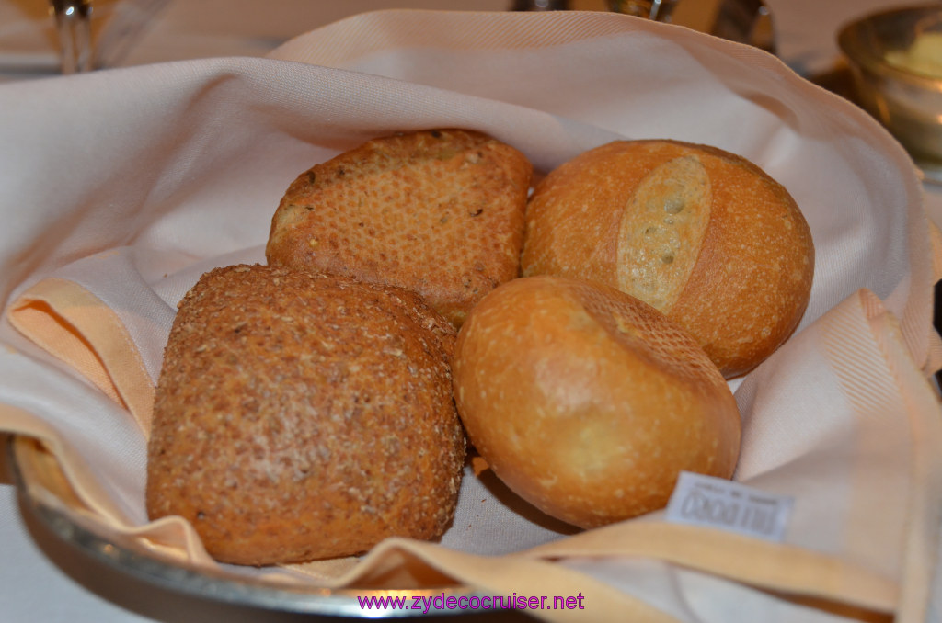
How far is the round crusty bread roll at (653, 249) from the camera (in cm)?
34.9
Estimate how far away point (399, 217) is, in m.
0.35
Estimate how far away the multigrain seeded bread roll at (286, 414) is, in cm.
29.9
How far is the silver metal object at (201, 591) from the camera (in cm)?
26.6
